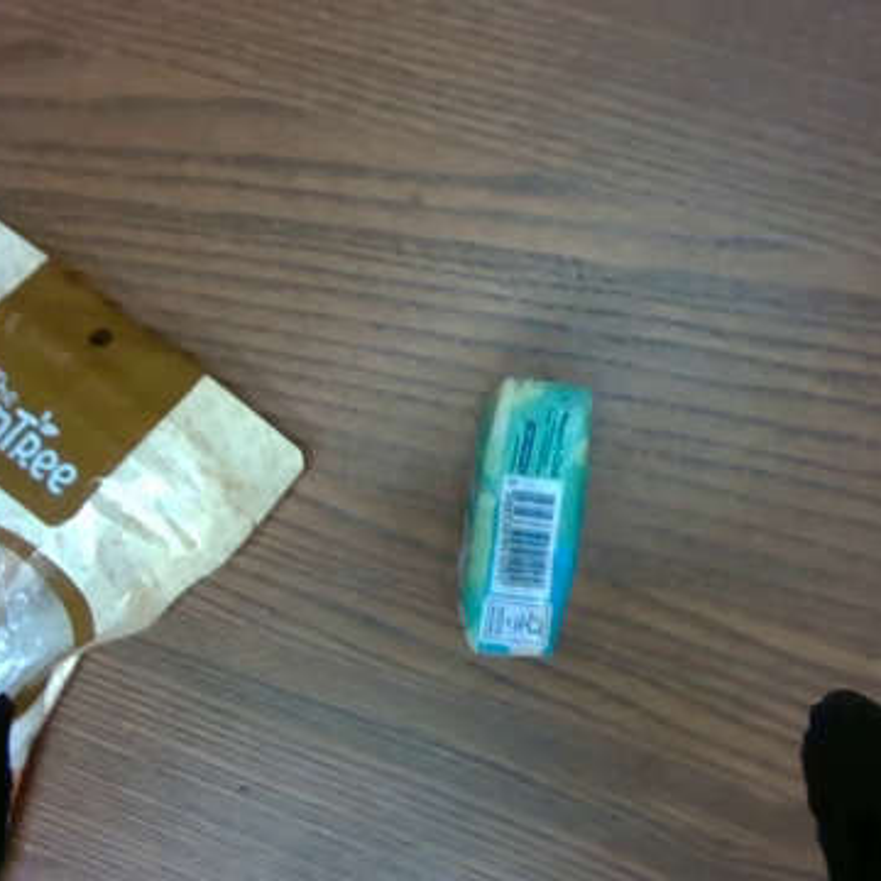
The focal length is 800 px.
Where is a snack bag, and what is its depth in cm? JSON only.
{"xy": [47, 478], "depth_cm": 24.3}
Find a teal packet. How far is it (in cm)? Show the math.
Location: (529, 449)
Opposite edges: (504, 653), (543, 382)
Apparent span = √((543 - 504)² + (653 - 382)²) = 274 px
True span ≈ 7.3 cm
Depth = focal length × true span / apparent span = 800 × 7.3 / 274 = 21.3 cm
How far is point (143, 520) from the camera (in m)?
0.247
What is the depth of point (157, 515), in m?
0.248
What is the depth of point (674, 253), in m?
0.258
